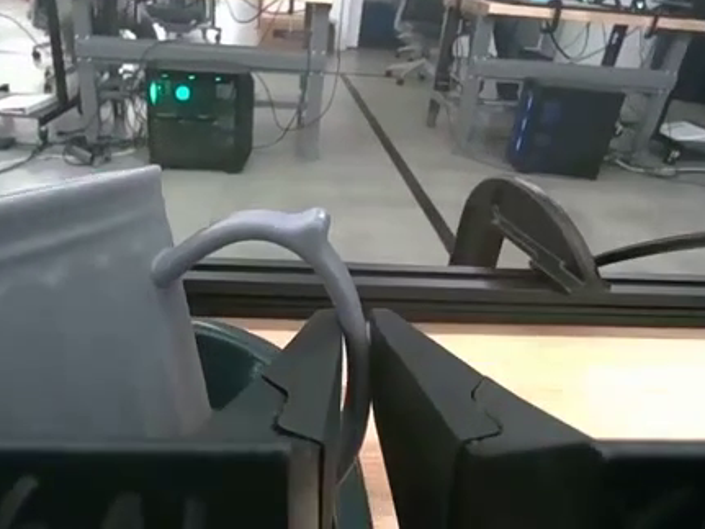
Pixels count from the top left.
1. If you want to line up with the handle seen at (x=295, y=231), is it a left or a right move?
Left.
